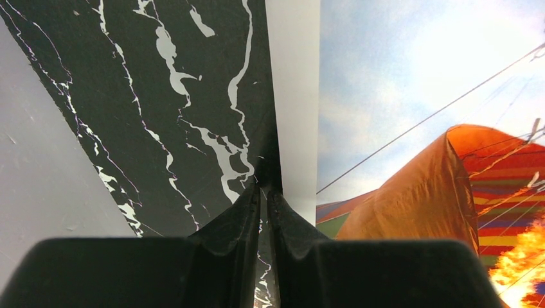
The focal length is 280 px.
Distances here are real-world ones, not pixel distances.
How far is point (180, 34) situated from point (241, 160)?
6.3 centimetres

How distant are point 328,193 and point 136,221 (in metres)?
0.15

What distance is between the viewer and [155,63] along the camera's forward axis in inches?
4.53

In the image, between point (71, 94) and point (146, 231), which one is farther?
point (146, 231)

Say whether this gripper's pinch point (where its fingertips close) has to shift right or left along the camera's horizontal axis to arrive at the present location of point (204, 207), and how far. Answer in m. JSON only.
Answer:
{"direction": "left", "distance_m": 0.037}

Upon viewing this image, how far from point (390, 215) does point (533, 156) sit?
0.196ft

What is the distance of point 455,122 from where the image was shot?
0.10 m

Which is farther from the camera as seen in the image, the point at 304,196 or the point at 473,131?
the point at 304,196

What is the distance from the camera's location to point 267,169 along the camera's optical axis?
0.457ft

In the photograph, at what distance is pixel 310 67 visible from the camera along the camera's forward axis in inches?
3.92

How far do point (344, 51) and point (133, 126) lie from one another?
110 mm

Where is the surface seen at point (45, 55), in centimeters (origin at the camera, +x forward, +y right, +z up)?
(12.8, -10.4, 4.7)

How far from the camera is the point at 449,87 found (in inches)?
3.64

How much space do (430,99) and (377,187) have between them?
1.85 inches

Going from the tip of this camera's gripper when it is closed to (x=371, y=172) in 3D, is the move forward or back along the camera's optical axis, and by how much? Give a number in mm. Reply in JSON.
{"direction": "back", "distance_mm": 25}

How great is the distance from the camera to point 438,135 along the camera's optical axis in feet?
0.34

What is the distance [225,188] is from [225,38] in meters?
0.08

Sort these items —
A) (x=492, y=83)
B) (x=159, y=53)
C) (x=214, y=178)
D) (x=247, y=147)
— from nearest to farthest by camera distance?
(x=492, y=83) < (x=159, y=53) < (x=247, y=147) < (x=214, y=178)

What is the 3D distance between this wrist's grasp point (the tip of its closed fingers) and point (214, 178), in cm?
2.8

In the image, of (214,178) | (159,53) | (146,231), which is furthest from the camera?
(146,231)

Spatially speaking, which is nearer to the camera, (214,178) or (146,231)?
(214,178)

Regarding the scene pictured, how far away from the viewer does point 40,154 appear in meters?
0.16

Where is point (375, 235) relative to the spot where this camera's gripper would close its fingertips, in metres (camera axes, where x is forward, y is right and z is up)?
(0.001, 0.061, -0.025)

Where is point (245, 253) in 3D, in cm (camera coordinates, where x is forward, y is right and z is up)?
(8.4, -0.7, -2.9)

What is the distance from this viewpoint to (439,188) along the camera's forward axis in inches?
4.74

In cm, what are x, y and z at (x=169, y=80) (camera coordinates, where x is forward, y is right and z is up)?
(11.9, -4.2, 3.3)

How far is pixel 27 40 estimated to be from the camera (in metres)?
0.12
